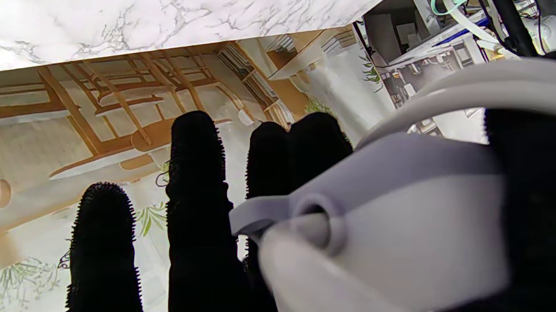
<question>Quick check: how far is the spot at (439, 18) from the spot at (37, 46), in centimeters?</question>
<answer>231.9 centimeters.</answer>
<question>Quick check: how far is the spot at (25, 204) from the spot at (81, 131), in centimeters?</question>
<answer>16.4 centimeters.</answer>
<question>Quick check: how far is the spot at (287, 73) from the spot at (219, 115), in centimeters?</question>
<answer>41.8 centimeters.</answer>
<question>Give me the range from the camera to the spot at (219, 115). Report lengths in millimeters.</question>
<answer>865 millimeters.</answer>
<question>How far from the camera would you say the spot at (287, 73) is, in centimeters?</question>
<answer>118.4 centimeters.</answer>
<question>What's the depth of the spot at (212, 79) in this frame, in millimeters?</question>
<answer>935 millimeters.</answer>
